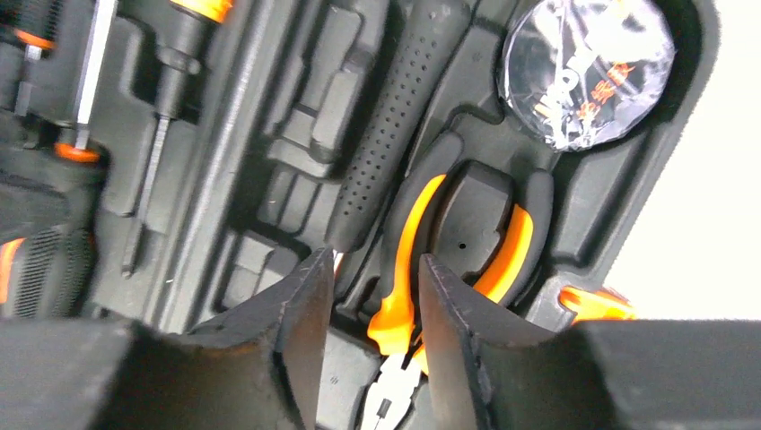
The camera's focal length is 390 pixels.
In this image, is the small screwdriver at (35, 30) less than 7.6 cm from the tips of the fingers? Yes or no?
no

